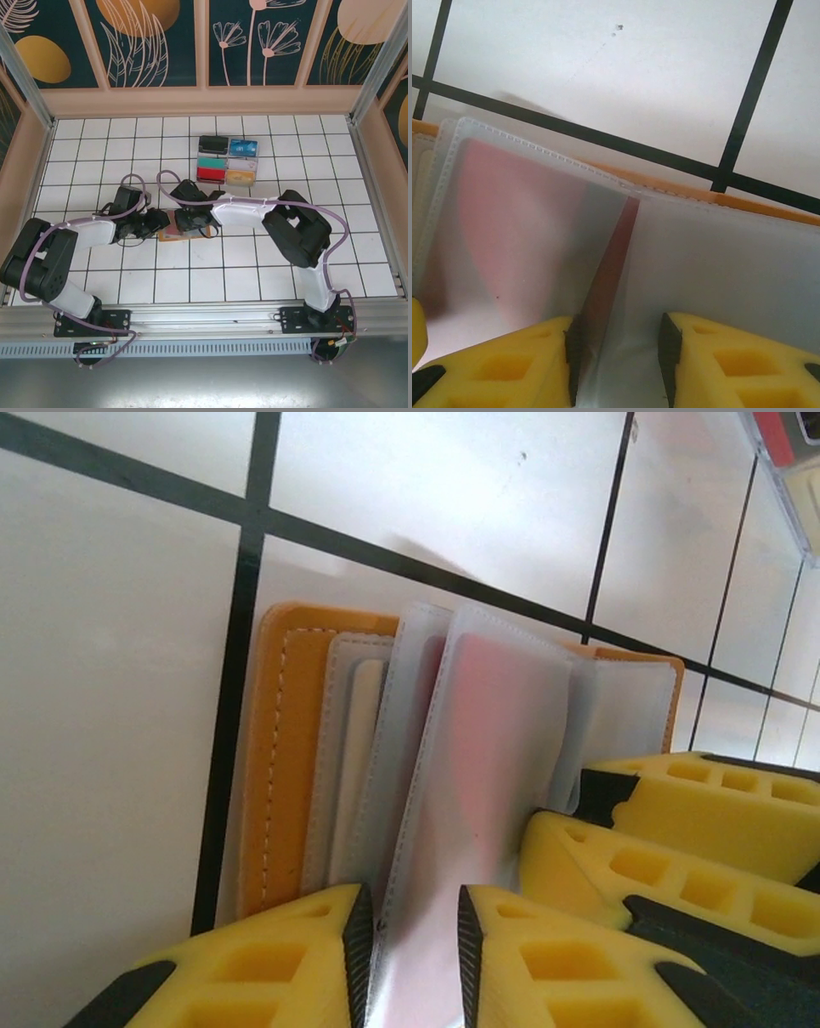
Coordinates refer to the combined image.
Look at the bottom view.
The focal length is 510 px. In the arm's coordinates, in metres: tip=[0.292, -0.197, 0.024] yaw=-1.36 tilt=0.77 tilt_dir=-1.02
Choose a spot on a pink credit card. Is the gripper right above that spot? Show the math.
Pink credit card: at (494, 746)
Spot straight below the gripper: (401, 899)
Offset right in the image ≈ 0.026 m
Offset up in the image ≈ 0.025 m
Image right, in the arm's axes = (cos(yaw), sin(yaw)) = (cos(-1.36), sin(-1.36)) = (0.209, -0.978)
Image up, in the arm's axes = (-sin(yaw), cos(yaw)) = (0.978, 0.209)
Move = offset right × image right + offset up × image up = 0.026 × (0.209, -0.978) + 0.025 × (0.978, 0.209) = (0.030, -0.020) m
Target = tip + move = (0.292, -0.197) + (0.030, -0.020) = (0.322, -0.217) m
Distance to move = √(0.030² + (-0.020)²) = 0.036 m
Lined up (within 0.02 m)? 0.036 ≥ 0.02, so no
